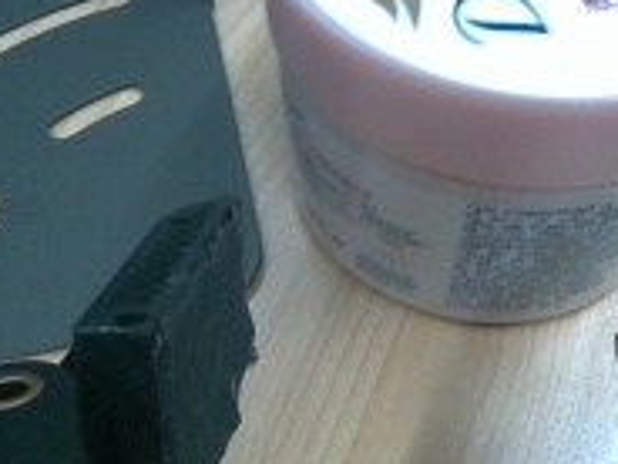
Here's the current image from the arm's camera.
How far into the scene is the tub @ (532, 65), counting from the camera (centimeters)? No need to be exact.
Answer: 10 cm
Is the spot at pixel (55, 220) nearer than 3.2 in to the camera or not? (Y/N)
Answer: N
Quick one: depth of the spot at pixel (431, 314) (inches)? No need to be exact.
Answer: 6 in
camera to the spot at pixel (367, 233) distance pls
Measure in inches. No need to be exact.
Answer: 6 in
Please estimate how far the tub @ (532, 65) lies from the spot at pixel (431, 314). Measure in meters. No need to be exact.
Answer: 0.07 m
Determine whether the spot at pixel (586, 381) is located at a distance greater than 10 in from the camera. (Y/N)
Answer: N
